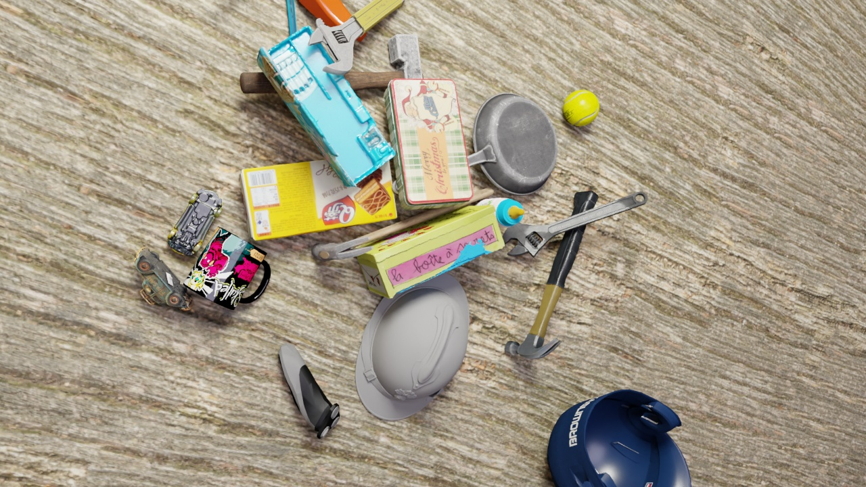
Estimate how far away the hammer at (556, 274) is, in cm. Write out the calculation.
Opposite edges: (597, 197), (523, 358)
Real span across the line of sight ~ 32.2 cm
Apparent span = sqrt((597 - 523)**2 + (358 - 197)**2) = 177 px
Focal length ~ 620 px
Distance from the camera = focal length * real span / apparent span = 620 * 32.2 / 177 = 112.8 cm
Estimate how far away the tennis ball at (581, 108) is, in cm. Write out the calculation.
Opposite edges: (562, 107), (600, 107)
Real span across the line of sight ~ 7.0 cm
Apparent span = 600 - 562 = 38 px
Distance from the camera = focal length * real span / apparent span = 620 * 7.0 / 38 = 114.2 cm
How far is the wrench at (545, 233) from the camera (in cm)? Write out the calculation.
Opposite edges: (503, 239), (647, 200)
Real span across the line of sight ~ 26.7 cm
Apparent span = sqrt((647 - 503)**2 + (239 - 200)**2) = 149 px
Distance from the camera = focal length * real span / apparent span = 620 * 26.7 / 149 = 111.1 cm
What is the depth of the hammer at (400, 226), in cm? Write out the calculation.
Opposite edges: (313, 255), (492, 194)
Real span across the line of sight ~ 31.4 cm
Apparent span = sqrt((492 - 313)**2 + (255 - 194)**2) = 189 px
Distance from the camera = focal length * real span / apparent span = 620 * 31.4 / 189 = 103.0 cm
